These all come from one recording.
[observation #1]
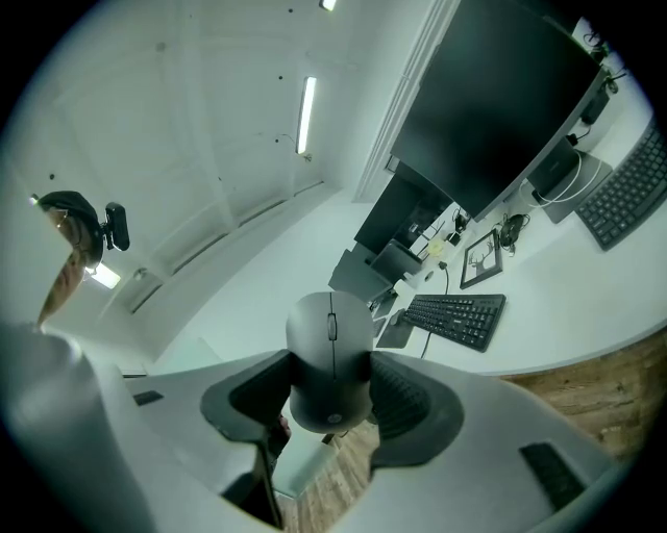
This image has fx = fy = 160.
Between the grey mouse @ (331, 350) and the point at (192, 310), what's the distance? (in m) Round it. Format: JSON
{"value_m": 2.7}
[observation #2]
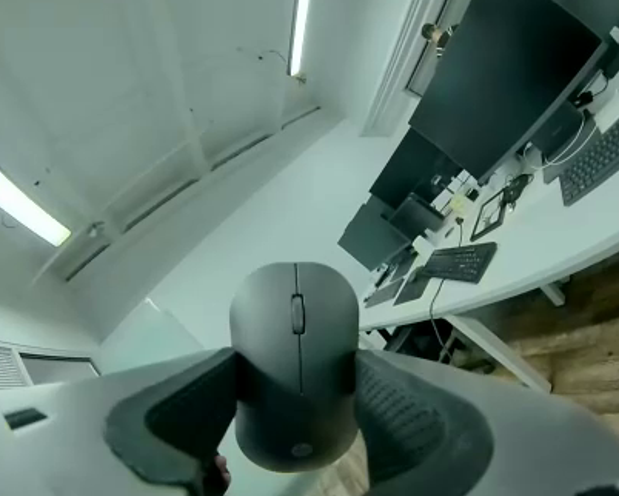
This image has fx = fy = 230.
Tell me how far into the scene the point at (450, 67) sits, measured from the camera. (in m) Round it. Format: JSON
{"value_m": 0.5}
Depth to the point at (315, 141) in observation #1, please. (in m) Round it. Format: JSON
{"value_m": 2.8}
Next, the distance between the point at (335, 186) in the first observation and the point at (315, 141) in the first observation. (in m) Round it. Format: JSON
{"value_m": 1.3}
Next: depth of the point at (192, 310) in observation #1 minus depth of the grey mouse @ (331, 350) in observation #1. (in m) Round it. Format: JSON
{"value_m": 1.7}
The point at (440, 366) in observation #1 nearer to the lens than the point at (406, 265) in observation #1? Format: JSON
{"value": true}
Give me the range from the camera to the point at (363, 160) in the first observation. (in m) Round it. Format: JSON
{"value_m": 3.0}
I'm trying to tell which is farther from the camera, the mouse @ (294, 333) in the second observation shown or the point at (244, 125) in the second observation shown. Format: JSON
{"value": "point at (244, 125) in the second observation shown"}
